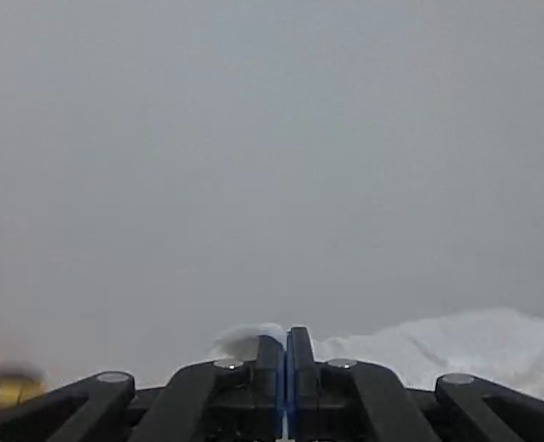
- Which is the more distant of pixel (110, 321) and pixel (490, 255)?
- pixel (490, 255)
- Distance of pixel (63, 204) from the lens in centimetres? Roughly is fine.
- around 70 cm
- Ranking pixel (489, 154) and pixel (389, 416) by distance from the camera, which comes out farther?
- pixel (489, 154)
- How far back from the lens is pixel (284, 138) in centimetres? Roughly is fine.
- around 79 cm
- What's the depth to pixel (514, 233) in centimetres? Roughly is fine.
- around 93 cm
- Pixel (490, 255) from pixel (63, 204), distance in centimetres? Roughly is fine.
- around 71 cm
